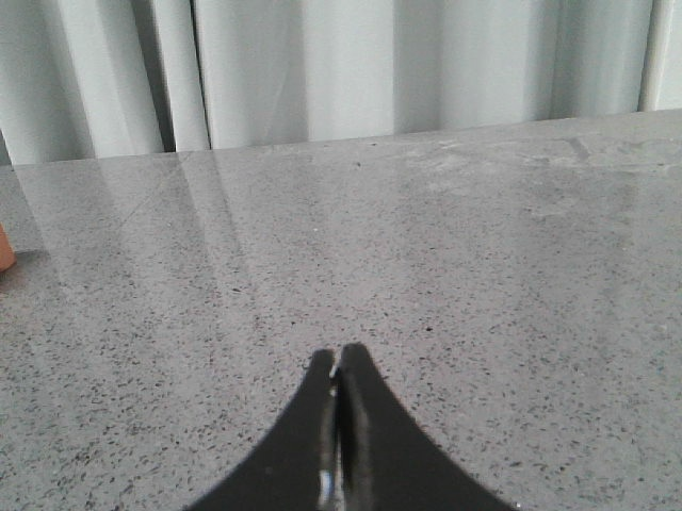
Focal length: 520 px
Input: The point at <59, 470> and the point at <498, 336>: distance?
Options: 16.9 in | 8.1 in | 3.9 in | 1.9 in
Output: 8.1 in
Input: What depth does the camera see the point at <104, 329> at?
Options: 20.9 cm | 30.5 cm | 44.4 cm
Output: 30.5 cm
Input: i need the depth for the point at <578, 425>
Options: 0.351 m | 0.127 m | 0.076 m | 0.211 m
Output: 0.211 m
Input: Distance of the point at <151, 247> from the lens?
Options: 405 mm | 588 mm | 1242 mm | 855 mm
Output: 405 mm
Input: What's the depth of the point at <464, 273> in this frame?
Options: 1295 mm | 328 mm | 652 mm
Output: 328 mm
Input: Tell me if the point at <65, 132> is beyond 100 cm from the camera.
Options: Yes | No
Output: No
